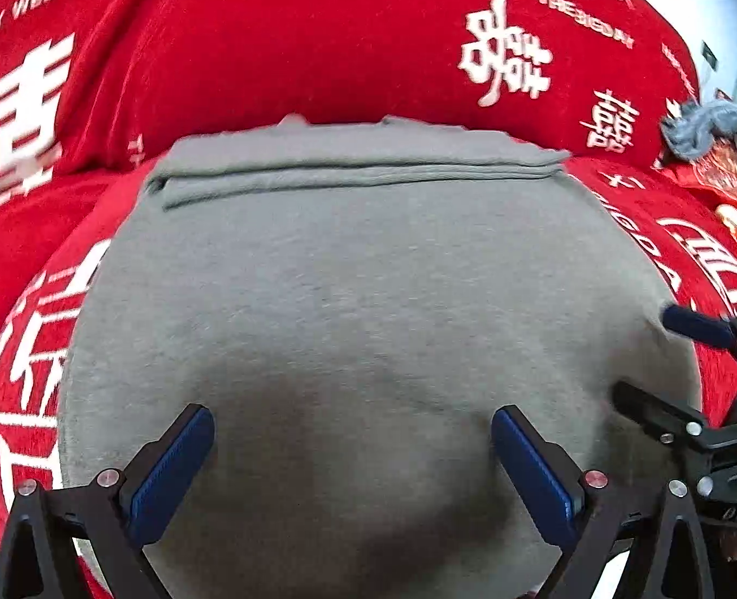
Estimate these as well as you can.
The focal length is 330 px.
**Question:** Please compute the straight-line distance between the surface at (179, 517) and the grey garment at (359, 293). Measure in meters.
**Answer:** The distance is about 0.126 meters.

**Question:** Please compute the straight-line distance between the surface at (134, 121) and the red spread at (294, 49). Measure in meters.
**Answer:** The distance is about 0.257 meters.

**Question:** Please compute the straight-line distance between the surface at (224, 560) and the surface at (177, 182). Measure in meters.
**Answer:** The distance is about 0.247 meters.

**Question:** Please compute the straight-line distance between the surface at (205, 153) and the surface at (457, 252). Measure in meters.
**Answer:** The distance is about 0.241 meters.

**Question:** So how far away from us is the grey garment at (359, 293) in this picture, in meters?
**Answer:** About 0.161 meters.

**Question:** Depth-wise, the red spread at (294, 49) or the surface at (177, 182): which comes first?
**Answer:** The surface at (177, 182), it seems.

